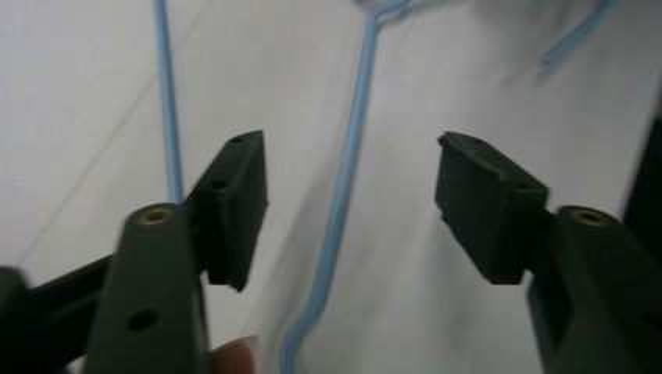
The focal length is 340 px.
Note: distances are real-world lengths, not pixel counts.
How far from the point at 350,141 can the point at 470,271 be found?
6.8cm

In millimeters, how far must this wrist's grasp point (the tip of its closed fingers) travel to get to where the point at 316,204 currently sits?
30

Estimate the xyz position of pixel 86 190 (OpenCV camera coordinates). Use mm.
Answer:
(-100, 2, 137)

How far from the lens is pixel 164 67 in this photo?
150 mm

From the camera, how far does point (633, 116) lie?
13.8 cm

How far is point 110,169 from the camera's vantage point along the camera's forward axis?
0.139 meters

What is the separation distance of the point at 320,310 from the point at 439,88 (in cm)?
10.3

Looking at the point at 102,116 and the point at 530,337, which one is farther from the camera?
the point at 102,116

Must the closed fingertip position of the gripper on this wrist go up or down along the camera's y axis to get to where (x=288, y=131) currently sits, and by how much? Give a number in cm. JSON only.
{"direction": "up", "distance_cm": 1.8}

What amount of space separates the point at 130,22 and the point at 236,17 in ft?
0.165

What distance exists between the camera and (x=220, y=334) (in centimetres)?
12.2

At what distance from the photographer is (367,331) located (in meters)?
0.121

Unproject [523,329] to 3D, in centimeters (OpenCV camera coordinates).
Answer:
(6.9, 5.1, 12.0)

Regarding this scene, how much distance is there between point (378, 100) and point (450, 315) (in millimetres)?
89

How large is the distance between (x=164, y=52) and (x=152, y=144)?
4.4 cm

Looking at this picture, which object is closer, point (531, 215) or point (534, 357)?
point (531, 215)

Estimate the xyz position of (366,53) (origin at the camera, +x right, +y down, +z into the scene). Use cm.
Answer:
(1.5, -5.9, 14.9)

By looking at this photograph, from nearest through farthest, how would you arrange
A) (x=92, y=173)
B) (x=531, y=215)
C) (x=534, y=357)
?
(x=531, y=215)
(x=534, y=357)
(x=92, y=173)

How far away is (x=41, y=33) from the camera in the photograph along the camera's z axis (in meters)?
0.157

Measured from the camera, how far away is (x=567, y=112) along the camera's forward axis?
139 millimetres

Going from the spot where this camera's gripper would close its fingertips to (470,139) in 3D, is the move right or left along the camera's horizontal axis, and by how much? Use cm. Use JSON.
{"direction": "right", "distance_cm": 3.8}

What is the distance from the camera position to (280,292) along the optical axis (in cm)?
12.6

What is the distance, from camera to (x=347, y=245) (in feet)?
0.423

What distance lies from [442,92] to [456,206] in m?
0.064

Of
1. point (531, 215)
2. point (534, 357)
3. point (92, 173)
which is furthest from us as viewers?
point (92, 173)

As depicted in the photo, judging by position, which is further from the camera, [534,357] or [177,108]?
[177,108]

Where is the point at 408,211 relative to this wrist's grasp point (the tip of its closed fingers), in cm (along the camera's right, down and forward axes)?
(2.5, 1.4, 2.4)
